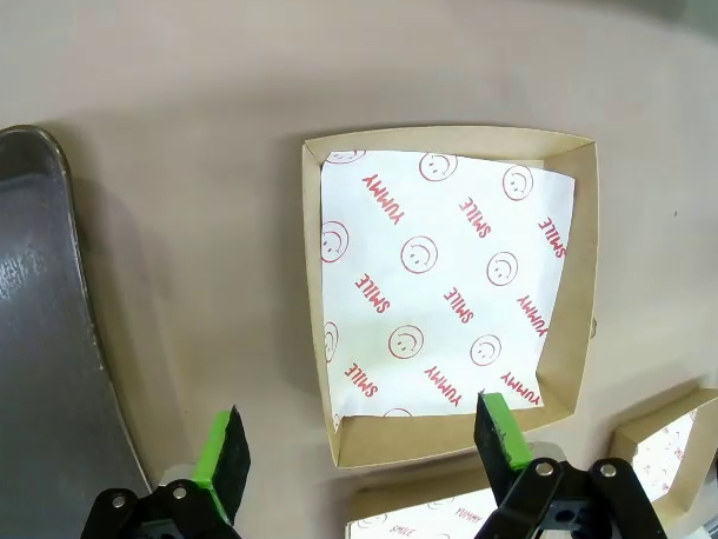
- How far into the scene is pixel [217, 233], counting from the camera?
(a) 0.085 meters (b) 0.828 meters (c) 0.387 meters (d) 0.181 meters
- (d)
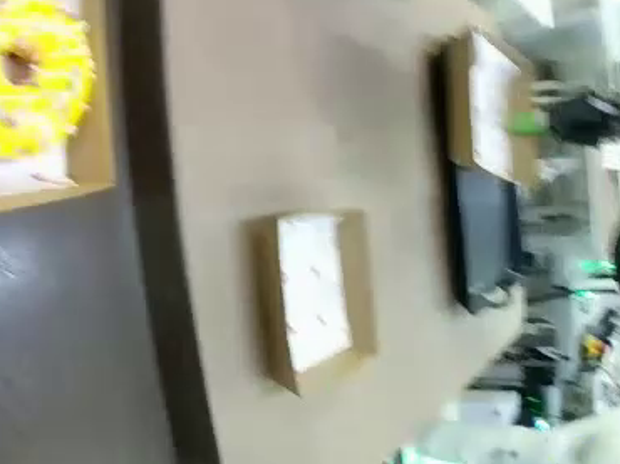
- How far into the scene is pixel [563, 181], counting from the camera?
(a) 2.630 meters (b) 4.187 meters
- (a)
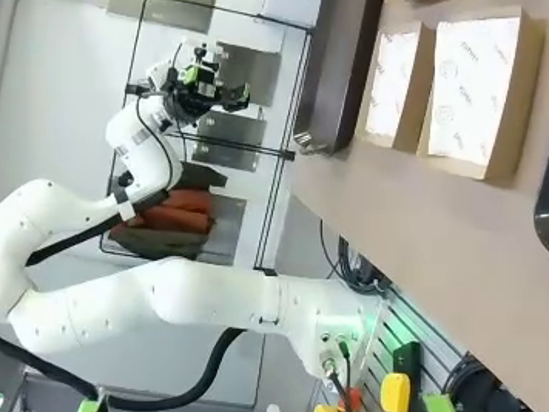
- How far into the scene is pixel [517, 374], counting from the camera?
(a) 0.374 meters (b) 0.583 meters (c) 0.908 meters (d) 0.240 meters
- (a)
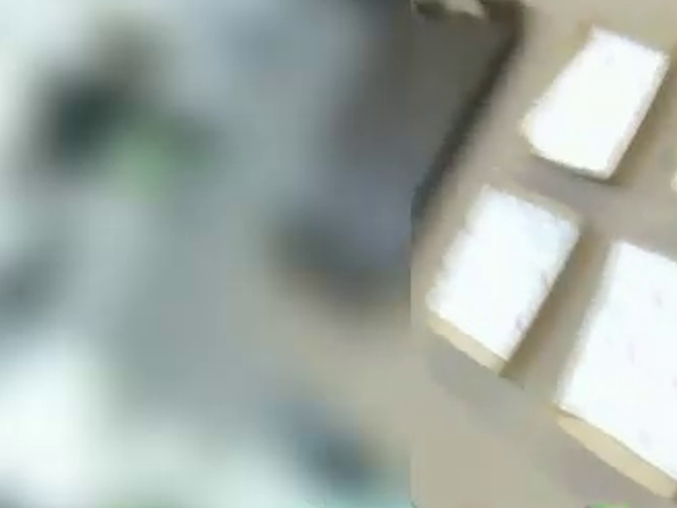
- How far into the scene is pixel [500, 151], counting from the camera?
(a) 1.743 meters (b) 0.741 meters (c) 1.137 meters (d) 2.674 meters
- (b)
